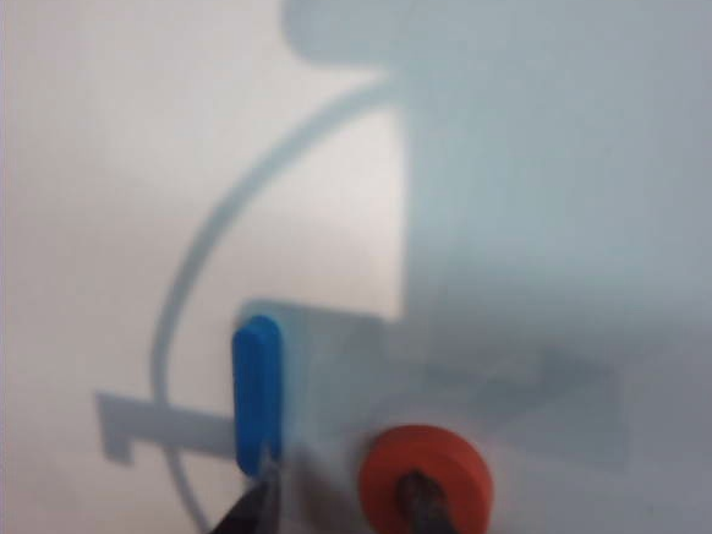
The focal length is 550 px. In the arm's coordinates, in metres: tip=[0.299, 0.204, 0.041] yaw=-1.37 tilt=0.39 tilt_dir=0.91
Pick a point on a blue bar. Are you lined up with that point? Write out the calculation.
Blue bar: pixel (256, 392)
Spot straight below the gripper: (350, 469)
Error right in the image: about -0.018 m
Error up in the image: about 0.013 m
Image right, in the arm's axes = (cos(yaw), sin(yaw)) = (cos(-1.37), sin(-1.37)) = (0.199, -0.980)
Image up, in the arm's axes = (-sin(yaw), cos(yaw)) = (0.980, 0.199)
Move = error right * image right + error up * image up = -0.018 * (0.199, -0.980) + 0.013 * (0.980, 0.199) = (0.009, 0.020) m
Target = tip + move = (0.299, 0.204) + (0.009, 0.020) = (0.308, 0.224) m
Length of the move = sqrt(0.009^2 + 0.020^2) = 0.022 m
Lined up (within 0.02 m)? 0.022 >= 0.02, so no
